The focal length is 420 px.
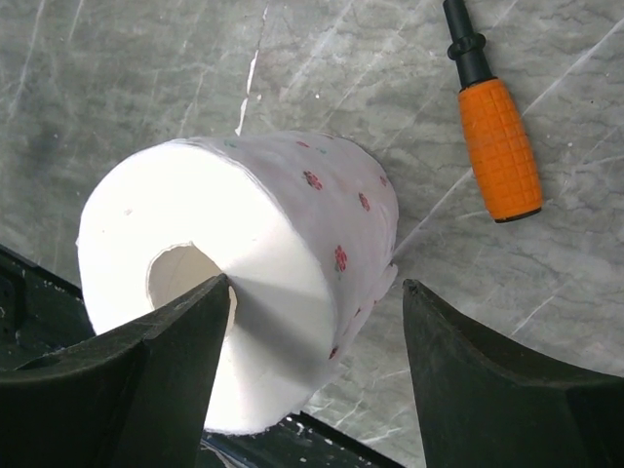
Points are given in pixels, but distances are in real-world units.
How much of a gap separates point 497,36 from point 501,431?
19.1 centimetres

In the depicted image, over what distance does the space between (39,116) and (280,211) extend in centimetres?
28.4

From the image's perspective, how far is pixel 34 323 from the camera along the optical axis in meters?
0.39

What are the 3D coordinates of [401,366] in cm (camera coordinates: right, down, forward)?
(5.5, 8.1, 25.9)

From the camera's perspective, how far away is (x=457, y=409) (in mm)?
79

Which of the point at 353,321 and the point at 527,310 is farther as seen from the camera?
the point at 527,310

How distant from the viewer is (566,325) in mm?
215

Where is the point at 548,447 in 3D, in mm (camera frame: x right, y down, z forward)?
(30, 27, 52)

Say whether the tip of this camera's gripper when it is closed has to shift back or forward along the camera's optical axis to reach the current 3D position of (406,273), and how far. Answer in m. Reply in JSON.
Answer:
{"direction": "forward", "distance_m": 0.093}

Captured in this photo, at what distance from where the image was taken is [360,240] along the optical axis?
167 mm

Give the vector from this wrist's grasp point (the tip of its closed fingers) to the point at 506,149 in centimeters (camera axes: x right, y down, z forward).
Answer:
(8.5, -5.5, 3.2)

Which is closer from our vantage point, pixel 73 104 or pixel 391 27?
pixel 391 27

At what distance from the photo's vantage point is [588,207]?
0.20 metres

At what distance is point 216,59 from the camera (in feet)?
0.83

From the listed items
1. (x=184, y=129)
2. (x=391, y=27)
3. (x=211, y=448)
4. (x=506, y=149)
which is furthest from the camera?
(x=211, y=448)

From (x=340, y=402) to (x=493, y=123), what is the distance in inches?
7.88

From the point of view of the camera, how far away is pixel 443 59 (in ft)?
0.67

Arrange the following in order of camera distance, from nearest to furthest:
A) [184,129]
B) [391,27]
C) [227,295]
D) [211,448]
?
[227,295] → [391,27] → [184,129] → [211,448]

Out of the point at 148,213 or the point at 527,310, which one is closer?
the point at 148,213

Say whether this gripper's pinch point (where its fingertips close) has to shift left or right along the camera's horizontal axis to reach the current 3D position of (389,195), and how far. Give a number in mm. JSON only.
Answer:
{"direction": "right", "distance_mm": 40}

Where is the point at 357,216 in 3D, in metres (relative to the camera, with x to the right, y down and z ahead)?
(0.019, -0.007, 0.172)

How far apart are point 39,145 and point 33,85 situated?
0.144 ft

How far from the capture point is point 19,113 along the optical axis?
12.95 inches

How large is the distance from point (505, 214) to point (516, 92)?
60 mm

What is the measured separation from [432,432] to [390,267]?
5.41 inches

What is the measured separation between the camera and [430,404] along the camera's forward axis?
4.02 inches

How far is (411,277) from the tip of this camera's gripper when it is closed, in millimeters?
108
